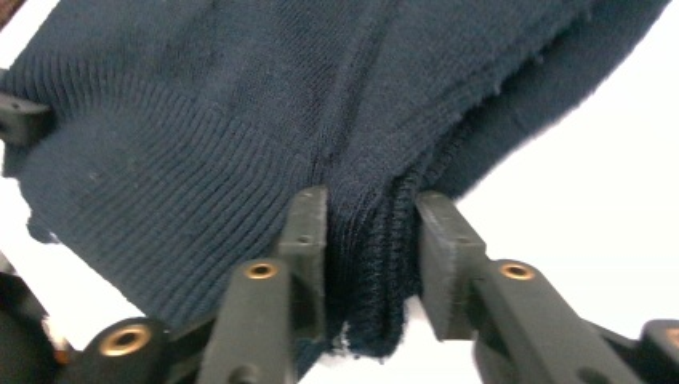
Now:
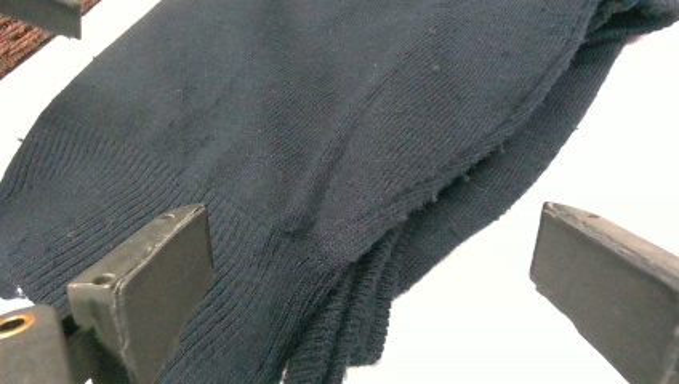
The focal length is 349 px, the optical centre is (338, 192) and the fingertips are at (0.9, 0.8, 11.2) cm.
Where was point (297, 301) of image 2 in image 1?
[339, 231]
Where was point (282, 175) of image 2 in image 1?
[312, 91]
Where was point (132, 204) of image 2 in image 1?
[151, 141]
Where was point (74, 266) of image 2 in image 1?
[101, 208]
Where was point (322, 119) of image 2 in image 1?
[350, 20]
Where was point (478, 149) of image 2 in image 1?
[554, 19]
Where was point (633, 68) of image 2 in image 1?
out of view
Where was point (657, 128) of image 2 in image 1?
out of view
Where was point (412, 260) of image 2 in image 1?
[467, 161]
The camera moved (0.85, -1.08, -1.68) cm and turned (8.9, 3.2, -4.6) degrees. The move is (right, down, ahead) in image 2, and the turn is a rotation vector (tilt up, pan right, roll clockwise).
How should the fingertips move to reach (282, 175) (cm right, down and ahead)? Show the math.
Same point in image 1: (312, 91)
Lens distortion: small
With the camera's turn undone = (312, 91) rotated by (-8.9, -3.2, 4.6) degrees = (299, 145)
Parallax in y = 145 − 175 = -30 px
Pixels from centre = 145 − 192 = -47 px
Depth = (focal length × move down − pixels from centre × move ahead) ÷ parallax = (349 × (-1.08) − (-47) × (-1.68)) ÷ (-30) = (-376.92 − 78.96) ÷ (-30) = -455.88 ÷ (-30) = 15.2 cm
Right of the camera = (x − centre x) × depth ÷ focal length = (282 − 338) × 15.2 ÷ 349 = -2.4 cm
Down from the camera = (y − centre y) × depth ÷ focal length = (175 − 192) × 15.2 ÷ 349 = -0.7 cm
Offset = (right, down, depth) − fingertips = (-2.4, -0.7, 15.2) − (0.9, 0.8, 11.2) = (-3.3, -1.5, 4.0) cm
Between the fingers? no
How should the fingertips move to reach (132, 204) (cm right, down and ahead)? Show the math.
Same point in image 1: (151, 141)
Lens distortion: small
With the camera's turn undone = (151, 141) rotated by (-8.9, -3.2, 4.6) degrees = (131, 179)
Parallax in y = 179 − 204 = -25 px
Pixels from centre = 179 − 192 = -13 px
Depth = (focal length × move down − pixels from centre × move ahead) ÷ parallax = (349 × (-1.08) − (-13) × (-1.68)) ÷ (-25) = (-376.92 − 21.84) ÷ (-25) = -398.76 ÷ (-25) = 16.0 cm
Right of the camera = (x − centre x) × depth ÷ focal length = (132 − 338) × 16.0 ÷ 349 = -9.4 cm
Down from the camera = (y − centre y) × depth ÷ focal length = (204 − 192) × 16.0 ÷ 349 = 0.6 cm
Offset = (right, down, depth) − fingertips = (-9.4, 0.6, 16.0) − (0.9, 0.8, 11.2) = (-10.3, -0.2, 4.8) cm
Between the fingers? no
